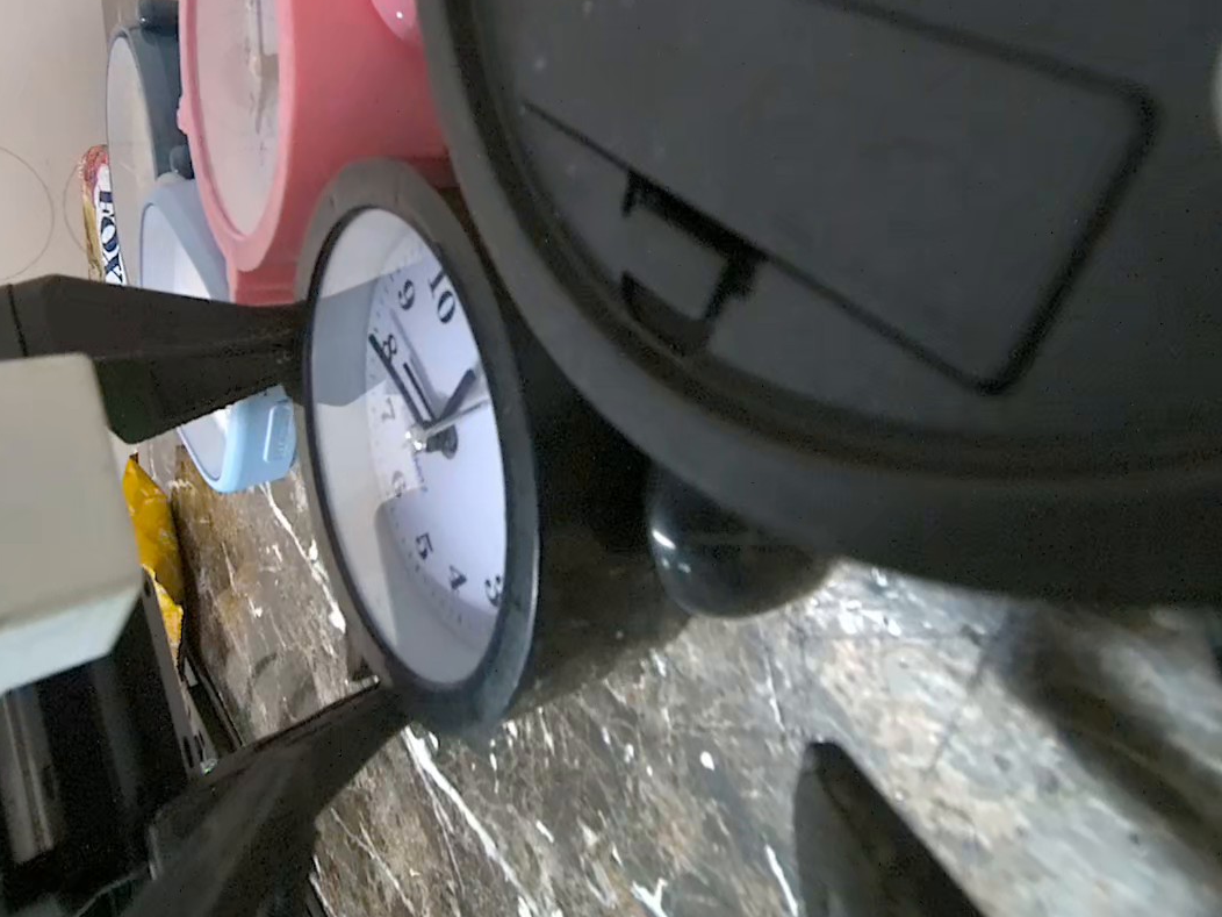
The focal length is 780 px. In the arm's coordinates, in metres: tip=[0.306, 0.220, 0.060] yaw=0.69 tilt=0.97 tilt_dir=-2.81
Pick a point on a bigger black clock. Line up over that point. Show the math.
Bigger black clock: pixel (1007, 74)
Going straight down, the gripper lands at: (810, 652)
Offset right in the picture ≈ 0.046 m
Offset up in the picture ≈ 0.073 m
Picture right, in the arm's axes = (cos(yaw), sin(yaw)) = (cos(0.69), sin(0.69)) = (0.771, 0.637)
Picture up, in the arm's axes = (-sin(yaw), cos(yaw)) = (-0.637, 0.771)
Move = offset right × picture right + offset up × picture up = 0.046 × (0.771, 0.637) + 0.073 × (-0.637, 0.771) = (-0.011, 0.086) m
Target = tip + move = (0.306, 0.220) + (-0.011, 0.086) = (0.295, 0.306) m
Length of the move = √((-0.011)² + 0.086²) = 0.087 m
Lined up already (within 0.02 m)? 0.087 ≥ 0.02, so no
